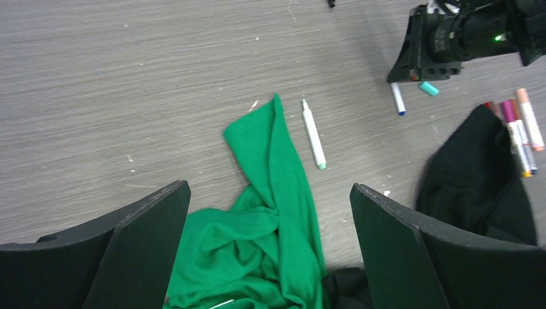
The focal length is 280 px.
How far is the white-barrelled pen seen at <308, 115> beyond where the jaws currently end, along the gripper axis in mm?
The white-barrelled pen seen at <308, 115> is 238 millimeters ahead.
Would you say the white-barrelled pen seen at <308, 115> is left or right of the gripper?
Pretty sure it's right.
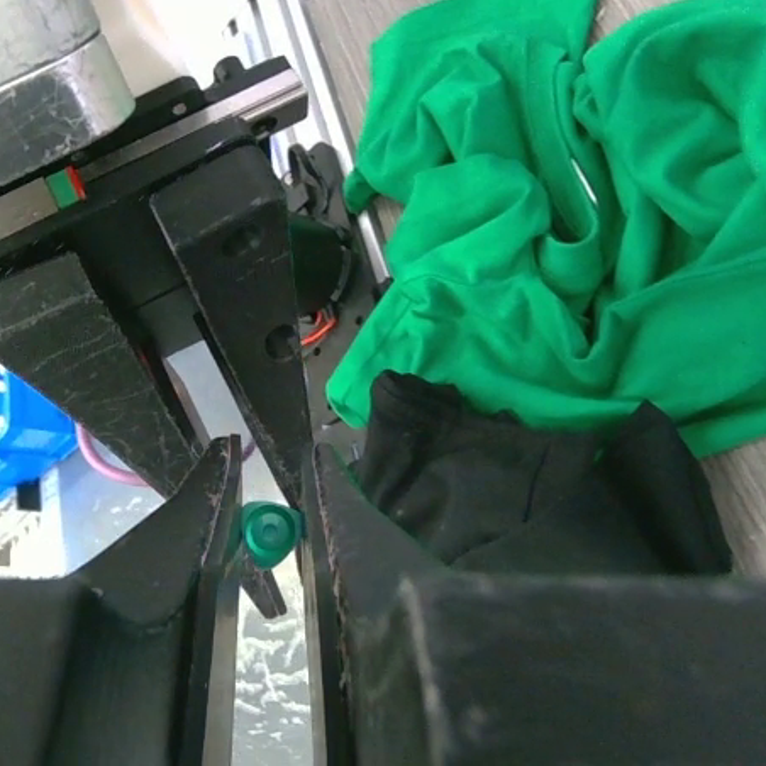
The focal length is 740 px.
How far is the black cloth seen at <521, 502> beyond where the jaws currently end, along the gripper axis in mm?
The black cloth is 57 millimeters ahead.
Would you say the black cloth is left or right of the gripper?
Pretty sure it's right.
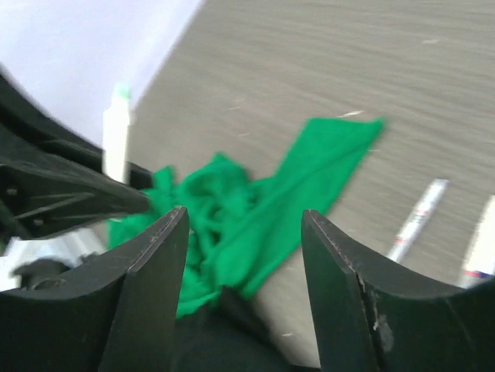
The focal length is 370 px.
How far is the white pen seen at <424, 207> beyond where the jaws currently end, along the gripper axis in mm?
The white pen seen at <424, 207> is 125 millimeters ahead.
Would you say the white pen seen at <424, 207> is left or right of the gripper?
Pretty sure it's right.
